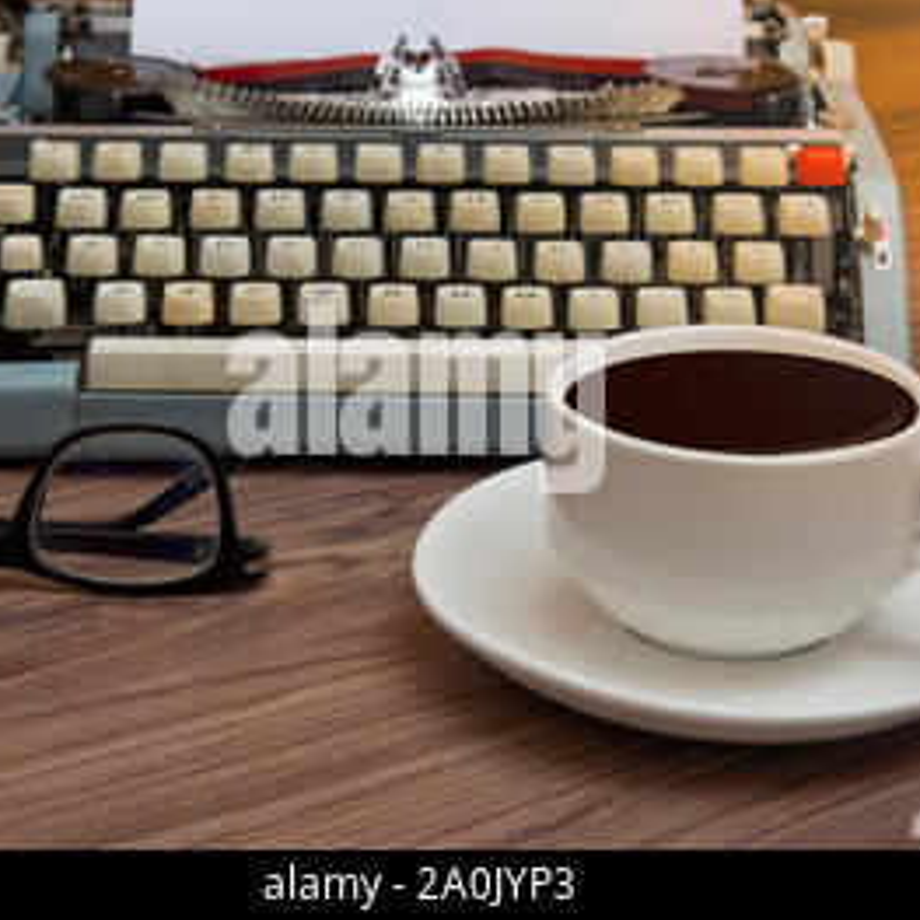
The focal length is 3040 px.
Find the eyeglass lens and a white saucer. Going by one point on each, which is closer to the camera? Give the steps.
Eyeglass lens: pixel (127, 508), depth: about 84.7 cm
White saucer: pixel (722, 694), depth: about 71.3 cm
Compare the depths: 71.3 < 84.7
Closer: white saucer
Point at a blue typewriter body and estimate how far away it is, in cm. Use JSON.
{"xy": [435, 421], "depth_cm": 86.3}
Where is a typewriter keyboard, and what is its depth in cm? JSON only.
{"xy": [393, 243], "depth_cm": 90.7}
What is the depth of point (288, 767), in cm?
71.9
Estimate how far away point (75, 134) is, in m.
0.916
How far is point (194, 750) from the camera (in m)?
0.726
